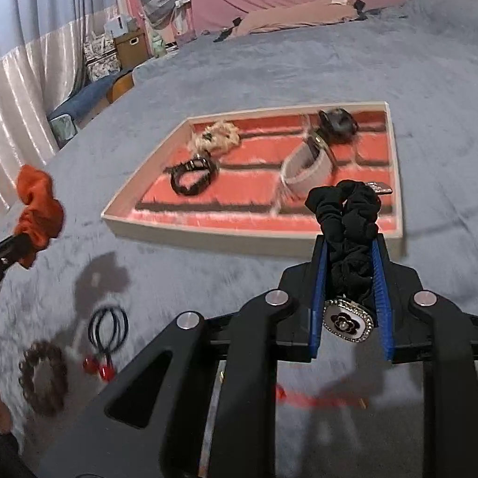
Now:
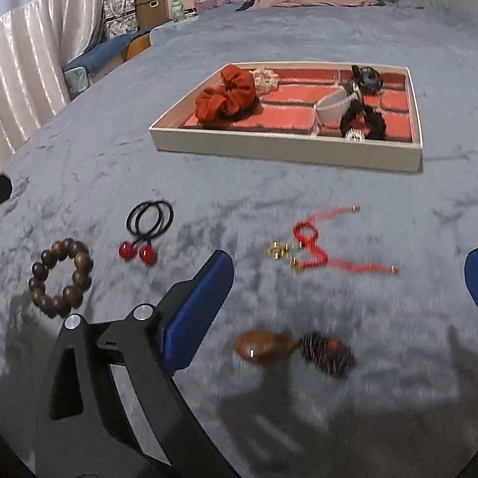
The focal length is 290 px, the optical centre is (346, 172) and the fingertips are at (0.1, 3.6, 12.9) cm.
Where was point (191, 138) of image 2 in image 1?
[141, 229]
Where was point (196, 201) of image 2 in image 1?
[148, 309]
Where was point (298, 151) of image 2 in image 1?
[250, 246]
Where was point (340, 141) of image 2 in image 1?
[295, 236]
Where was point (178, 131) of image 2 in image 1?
[126, 221]
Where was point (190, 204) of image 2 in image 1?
[143, 313]
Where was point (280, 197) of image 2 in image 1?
[233, 308]
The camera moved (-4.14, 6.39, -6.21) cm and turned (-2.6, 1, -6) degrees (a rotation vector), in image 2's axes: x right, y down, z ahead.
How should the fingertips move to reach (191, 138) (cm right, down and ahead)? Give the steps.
Match in image 1: (141, 229)
Lens distortion: too large to triangulate
Depth by eye ≈ 29.8 cm
Right of the camera ≈ -17.8 cm
Down from the camera ≈ -3.9 cm
From the fingertips = (right, down, depth) − fingertips = (-17.8, -3.9, 29.8) − (0.1, 3.6, 12.9) = (-17.9, -7.5, 16.9) cm
Would the fingertips close on that exact spot? no
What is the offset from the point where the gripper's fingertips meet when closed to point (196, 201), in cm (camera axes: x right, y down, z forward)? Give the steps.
Match in image 1: (148, 309)
Lens distortion: too large to triangulate
Depth by eye ≈ 25.0 cm
Right of the camera ≈ -14.4 cm
Down from the camera ≈ 2.8 cm
From the fingertips = (right, down, depth) − fingertips = (-14.4, 2.8, 25.0) − (0.1, 3.6, 12.9) = (-14.5, -0.8, 12.1) cm
Would the fingertips close on that exact spot? no
